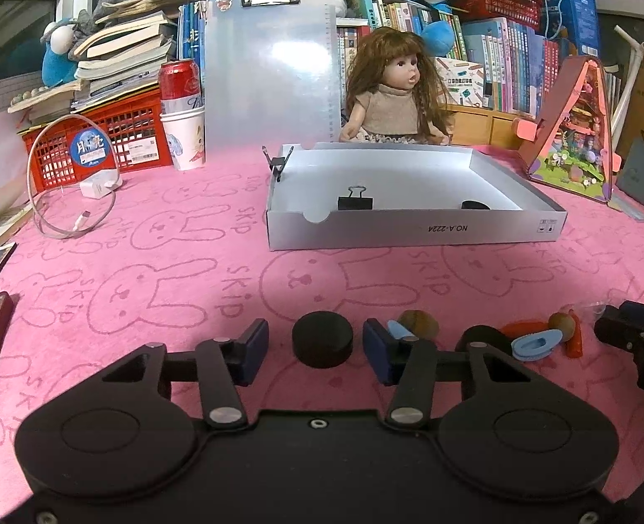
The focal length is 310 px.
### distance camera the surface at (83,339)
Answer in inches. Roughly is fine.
6 inches or so.

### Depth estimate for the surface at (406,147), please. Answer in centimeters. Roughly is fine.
Around 43 centimeters.

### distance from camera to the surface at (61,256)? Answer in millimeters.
Approximately 246 millimeters.

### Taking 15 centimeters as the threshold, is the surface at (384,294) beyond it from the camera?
Yes.

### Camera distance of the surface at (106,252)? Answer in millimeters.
I'd say 252 millimeters.

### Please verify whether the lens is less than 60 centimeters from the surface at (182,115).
Yes.

